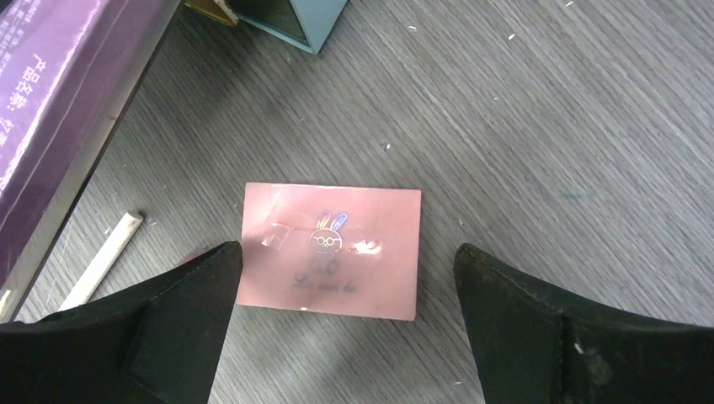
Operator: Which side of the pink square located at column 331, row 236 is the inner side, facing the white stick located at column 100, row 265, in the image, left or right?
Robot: Left.
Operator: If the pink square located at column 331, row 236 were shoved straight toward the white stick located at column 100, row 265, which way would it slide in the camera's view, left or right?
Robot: Left.
